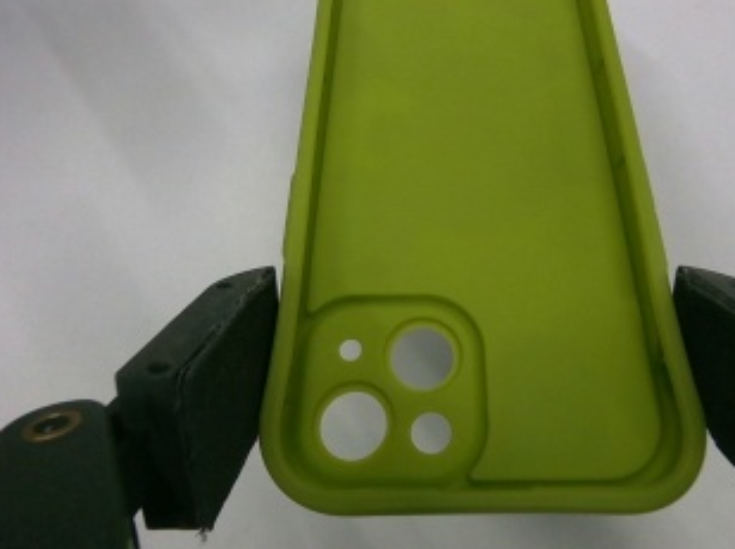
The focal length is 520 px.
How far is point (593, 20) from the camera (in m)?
0.129
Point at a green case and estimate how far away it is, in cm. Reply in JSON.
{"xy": [474, 241], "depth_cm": 9.9}
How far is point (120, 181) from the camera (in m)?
0.180
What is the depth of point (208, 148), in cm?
18.6
